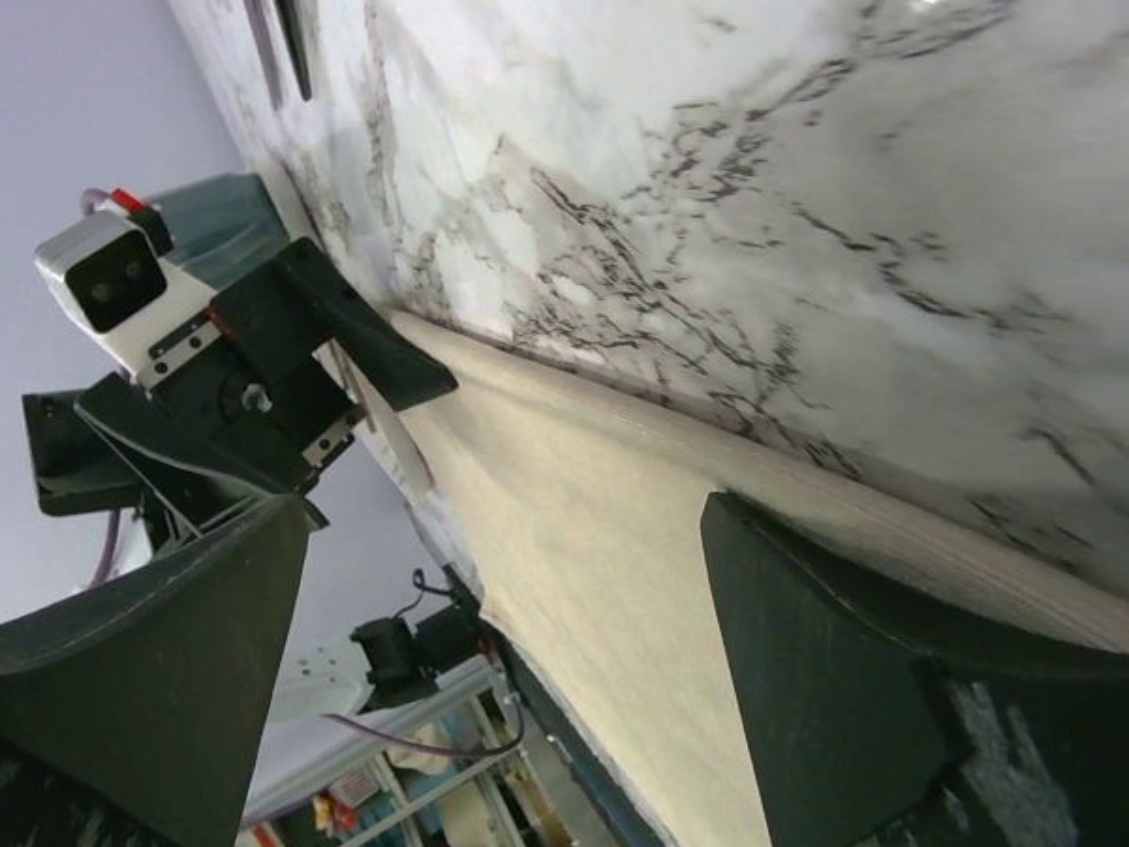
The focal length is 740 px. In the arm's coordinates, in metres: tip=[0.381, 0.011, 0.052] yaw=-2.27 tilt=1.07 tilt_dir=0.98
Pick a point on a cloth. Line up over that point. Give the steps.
Cloth: at (579, 483)
Where the gripper would land: (658, 432)
Offset right in the image ≈ -0.030 m
Offset up in the image ≈ -0.073 m
Image right, in the arm's axes = (cos(yaw), sin(yaw)) = (cos(-2.27), sin(-2.27)) = (-0.644, -0.765)
Image up, in the arm's axes = (-sin(yaw), cos(yaw)) = (0.765, -0.644)
Move = offset right × image right + offset up × image up = -0.030 × (-0.644, -0.765) + (-0.073) × (0.765, -0.644) = (-0.037, 0.070) m
Goal = tip + move = (0.381, 0.011) + (-0.037, 0.070) = (0.344, 0.081) m
Distance to move = √((-0.037)² + 0.070²) = 0.079 m
Lined up to begin with (within 0.02 m)? 0.079 ≥ 0.02, so no
